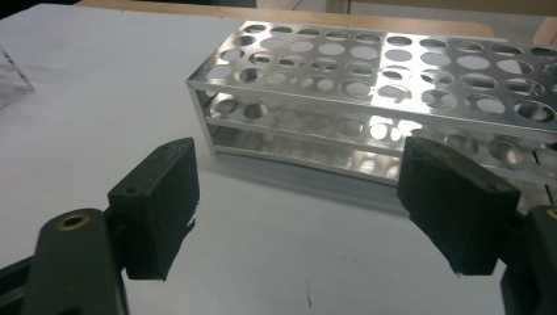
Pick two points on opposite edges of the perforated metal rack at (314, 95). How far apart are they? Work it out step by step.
Physical span ≈ 11.2 cm
Edge pixels: (368, 178), (382, 33)
Span in pixels = √((382 - 368)² + (178 - 33)²) = 146 px
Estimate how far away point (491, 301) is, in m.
0.153
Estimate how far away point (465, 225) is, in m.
0.072
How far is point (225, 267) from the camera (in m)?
0.176
